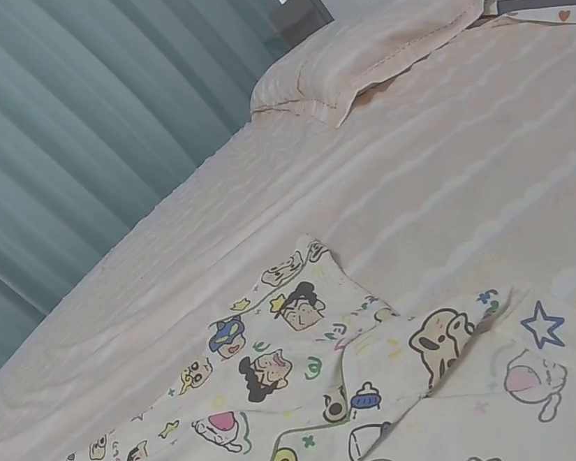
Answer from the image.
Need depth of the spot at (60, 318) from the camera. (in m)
1.007 metres
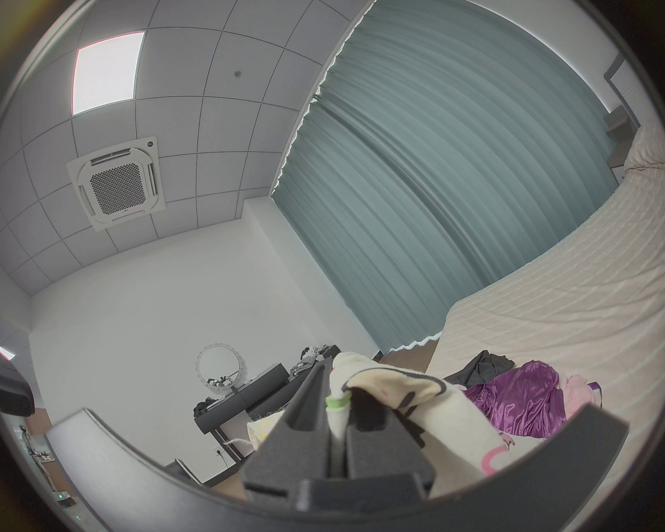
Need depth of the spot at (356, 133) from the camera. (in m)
1.503 metres
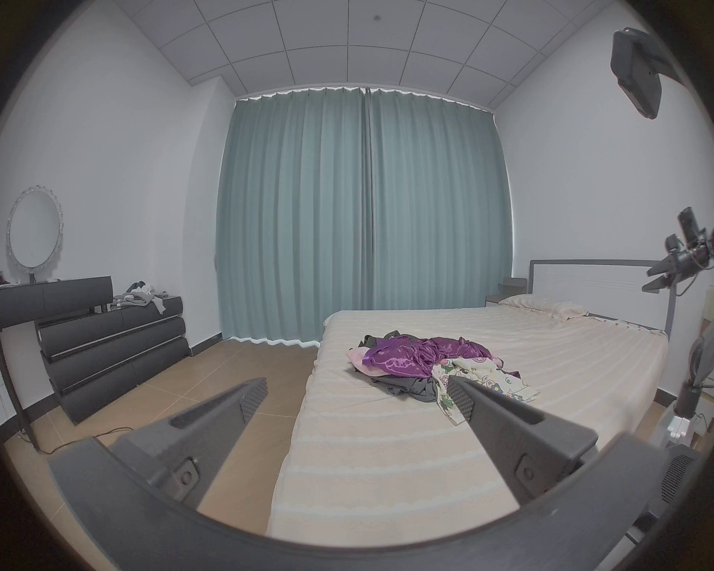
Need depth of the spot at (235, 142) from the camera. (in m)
1.633 metres
